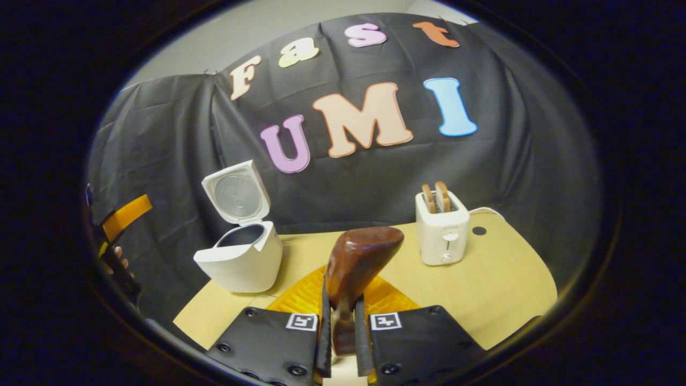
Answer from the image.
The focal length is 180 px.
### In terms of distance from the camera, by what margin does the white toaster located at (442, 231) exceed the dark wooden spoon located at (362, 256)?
~11.5 inches

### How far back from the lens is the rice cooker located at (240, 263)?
~13.3 inches

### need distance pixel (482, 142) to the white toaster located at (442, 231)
~20.5 inches

